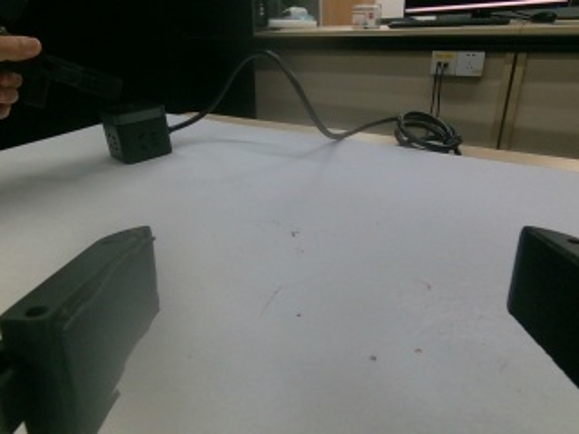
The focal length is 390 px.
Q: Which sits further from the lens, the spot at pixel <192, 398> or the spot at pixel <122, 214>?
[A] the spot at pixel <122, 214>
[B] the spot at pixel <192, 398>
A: A
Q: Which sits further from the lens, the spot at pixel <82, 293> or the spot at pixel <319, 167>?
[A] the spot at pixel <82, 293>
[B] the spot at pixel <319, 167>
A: B
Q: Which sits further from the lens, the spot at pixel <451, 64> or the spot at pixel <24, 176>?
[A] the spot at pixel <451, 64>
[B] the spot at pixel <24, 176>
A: A
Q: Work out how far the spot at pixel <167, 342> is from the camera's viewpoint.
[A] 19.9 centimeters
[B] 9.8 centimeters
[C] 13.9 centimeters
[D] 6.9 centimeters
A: A
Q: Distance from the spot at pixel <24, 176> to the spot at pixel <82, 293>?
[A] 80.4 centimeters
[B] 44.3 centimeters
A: B
